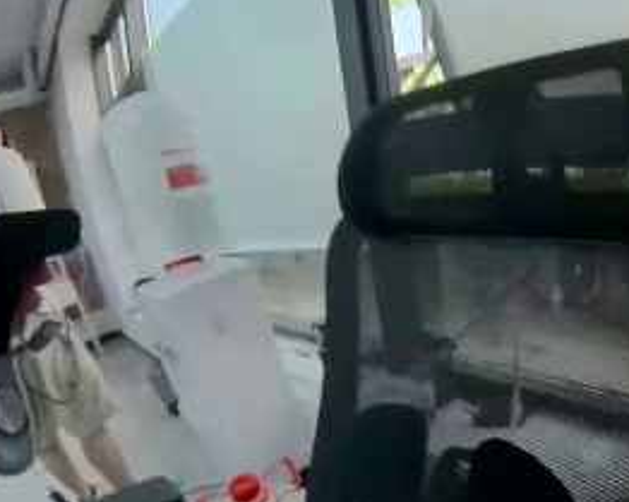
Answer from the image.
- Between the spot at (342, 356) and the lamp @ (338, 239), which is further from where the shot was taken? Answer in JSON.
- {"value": null}
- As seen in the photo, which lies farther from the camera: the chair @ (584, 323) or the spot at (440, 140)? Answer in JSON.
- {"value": "spot at (440, 140)"}
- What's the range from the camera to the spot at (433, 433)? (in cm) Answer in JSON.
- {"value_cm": 32.8}
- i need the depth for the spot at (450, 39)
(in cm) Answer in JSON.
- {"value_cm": 97.1}
